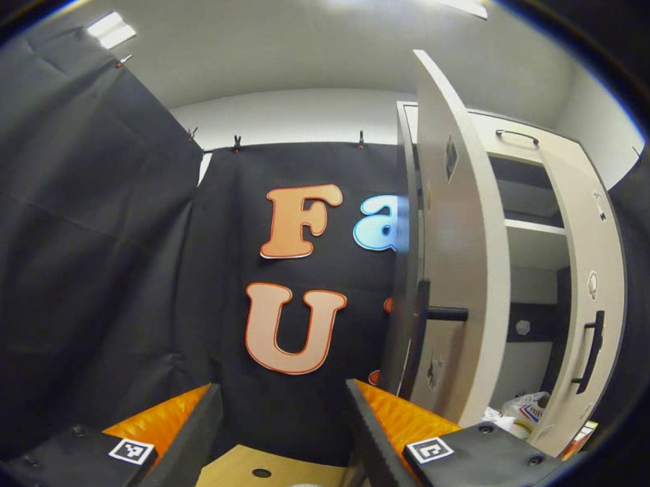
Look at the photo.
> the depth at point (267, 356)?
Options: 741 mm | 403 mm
741 mm
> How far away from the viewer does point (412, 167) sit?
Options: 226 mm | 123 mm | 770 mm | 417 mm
417 mm
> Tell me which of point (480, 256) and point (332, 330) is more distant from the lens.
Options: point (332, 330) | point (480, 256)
point (332, 330)
